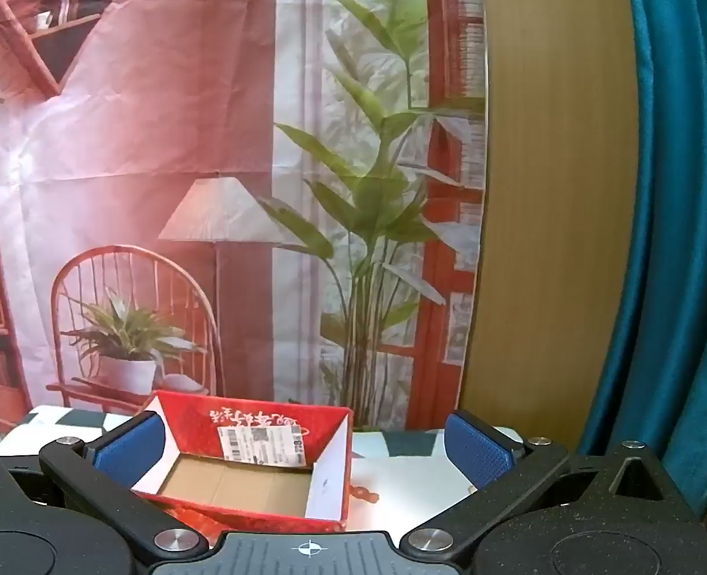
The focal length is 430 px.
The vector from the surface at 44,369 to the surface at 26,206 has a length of 40.8 cm.
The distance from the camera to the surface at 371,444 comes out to 74.1 cm.
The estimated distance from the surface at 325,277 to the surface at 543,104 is 52.7 cm.
